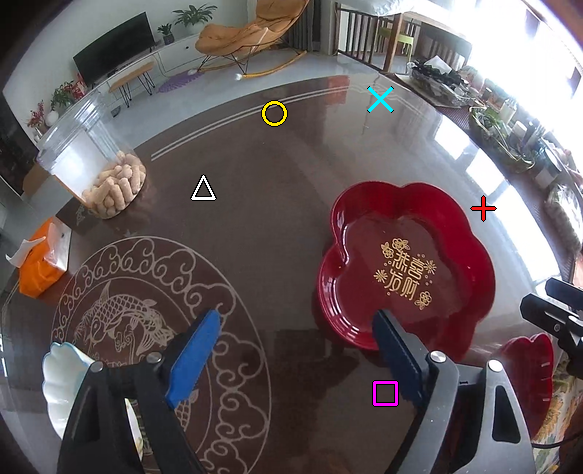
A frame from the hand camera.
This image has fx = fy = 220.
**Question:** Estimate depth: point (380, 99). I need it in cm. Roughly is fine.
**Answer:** 33 centimetres

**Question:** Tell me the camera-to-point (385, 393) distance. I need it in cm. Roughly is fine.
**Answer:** 16 centimetres

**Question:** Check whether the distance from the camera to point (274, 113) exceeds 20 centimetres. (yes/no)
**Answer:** yes

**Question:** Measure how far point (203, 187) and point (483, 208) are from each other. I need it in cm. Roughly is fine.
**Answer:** 38 centimetres

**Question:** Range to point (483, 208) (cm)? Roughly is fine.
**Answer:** 23 centimetres

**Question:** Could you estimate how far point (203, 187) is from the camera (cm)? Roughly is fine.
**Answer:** 25 centimetres

